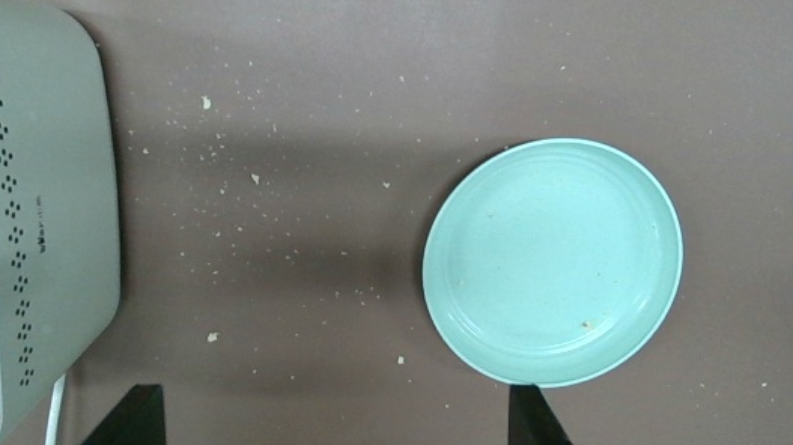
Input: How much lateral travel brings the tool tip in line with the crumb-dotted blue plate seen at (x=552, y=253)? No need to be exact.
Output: To be in line with the crumb-dotted blue plate, the fingertips should slide 15 cm to the right.
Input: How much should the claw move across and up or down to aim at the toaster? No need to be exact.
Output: To line the gripper up with the toaster, it should move 17 cm to the left and 3 cm up.
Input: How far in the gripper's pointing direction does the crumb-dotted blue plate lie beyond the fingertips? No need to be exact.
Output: Along where the gripper points, the separation between its tips and the crumb-dotted blue plate is 29 cm.
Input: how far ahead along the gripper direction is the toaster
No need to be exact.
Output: The along-axis distance from the fingertips to the toaster works out to 12 cm.
